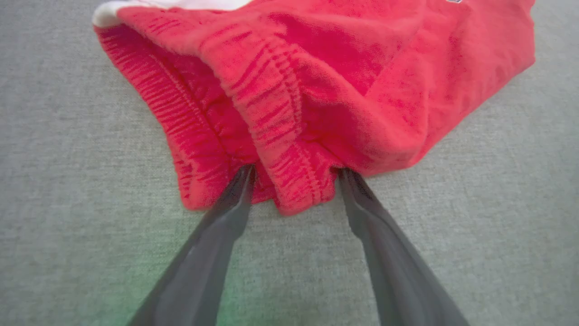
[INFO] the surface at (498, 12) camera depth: 154 mm.
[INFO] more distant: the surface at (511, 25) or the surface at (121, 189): The surface at (511, 25).
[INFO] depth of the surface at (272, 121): 81 mm.
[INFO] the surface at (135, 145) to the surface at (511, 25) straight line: 250 mm.
